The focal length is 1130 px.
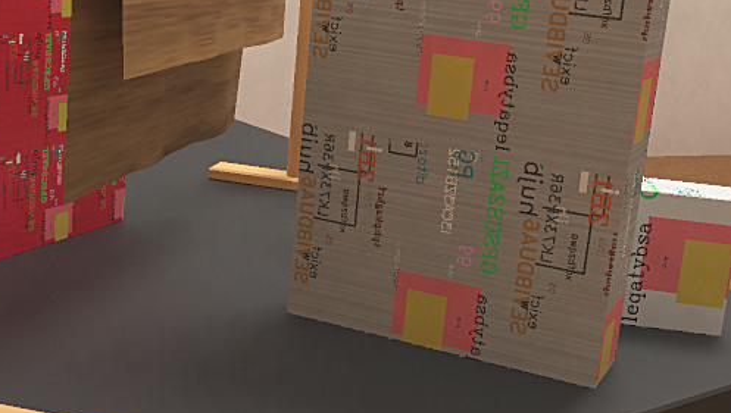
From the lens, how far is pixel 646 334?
0.727 meters

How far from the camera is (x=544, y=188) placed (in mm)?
618

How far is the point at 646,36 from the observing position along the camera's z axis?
0.581 metres

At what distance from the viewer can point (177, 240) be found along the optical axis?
2.735 ft

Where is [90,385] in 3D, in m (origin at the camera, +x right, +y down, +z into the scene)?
(-0.138, 0.090, 0.570)

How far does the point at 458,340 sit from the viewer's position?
65.6 cm

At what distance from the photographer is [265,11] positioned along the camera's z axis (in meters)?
0.809

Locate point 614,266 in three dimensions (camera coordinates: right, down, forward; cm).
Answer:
(13.4, 3.3, 61.3)

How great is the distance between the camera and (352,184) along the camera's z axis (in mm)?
666

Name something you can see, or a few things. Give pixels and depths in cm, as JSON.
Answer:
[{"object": "box", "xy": [483, 94], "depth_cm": 62.3}]

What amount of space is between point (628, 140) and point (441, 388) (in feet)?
0.541

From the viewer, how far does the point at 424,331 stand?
664 mm
